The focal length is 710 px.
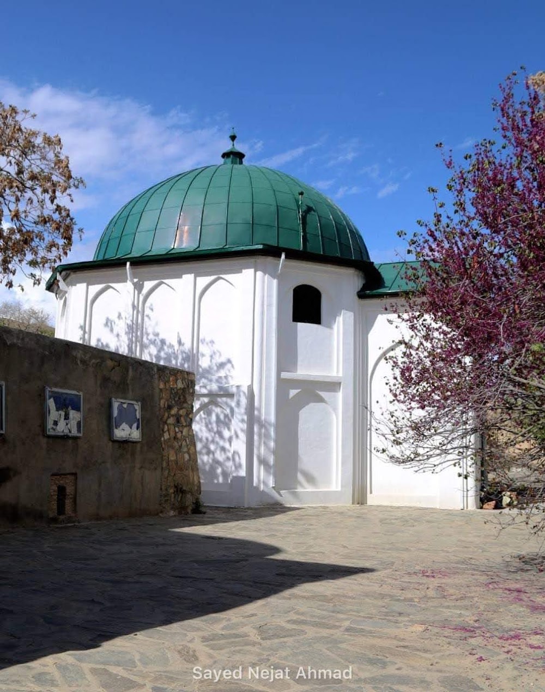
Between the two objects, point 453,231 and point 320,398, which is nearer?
point 453,231

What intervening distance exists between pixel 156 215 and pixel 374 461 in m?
8.37

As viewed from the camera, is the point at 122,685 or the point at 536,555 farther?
the point at 536,555

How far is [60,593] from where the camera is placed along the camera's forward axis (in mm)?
5836

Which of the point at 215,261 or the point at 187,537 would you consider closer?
the point at 187,537

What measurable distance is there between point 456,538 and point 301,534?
2.36 metres

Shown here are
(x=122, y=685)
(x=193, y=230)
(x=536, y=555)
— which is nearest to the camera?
(x=122, y=685)

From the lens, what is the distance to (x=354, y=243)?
18.9m

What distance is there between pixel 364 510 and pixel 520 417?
860cm

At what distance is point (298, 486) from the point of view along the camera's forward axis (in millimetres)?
16641

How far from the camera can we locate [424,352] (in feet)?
29.9

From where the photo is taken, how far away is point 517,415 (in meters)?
7.64

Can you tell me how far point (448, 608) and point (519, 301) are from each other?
9.72 feet

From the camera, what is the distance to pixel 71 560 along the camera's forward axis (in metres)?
7.48

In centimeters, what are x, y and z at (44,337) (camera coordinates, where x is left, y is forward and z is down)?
(324, 1004, -12)

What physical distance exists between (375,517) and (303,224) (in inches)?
301

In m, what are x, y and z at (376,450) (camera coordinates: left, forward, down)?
(-1.17, 7.92, 1.17)

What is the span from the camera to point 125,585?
628cm

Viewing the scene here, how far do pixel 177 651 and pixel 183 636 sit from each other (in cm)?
33

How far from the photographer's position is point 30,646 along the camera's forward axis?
171 inches

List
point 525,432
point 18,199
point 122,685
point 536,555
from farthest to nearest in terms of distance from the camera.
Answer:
point 18,199
point 536,555
point 525,432
point 122,685

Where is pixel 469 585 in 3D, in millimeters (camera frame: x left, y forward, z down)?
(-1862, 6684, 2267)

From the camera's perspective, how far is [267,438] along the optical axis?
16.4m
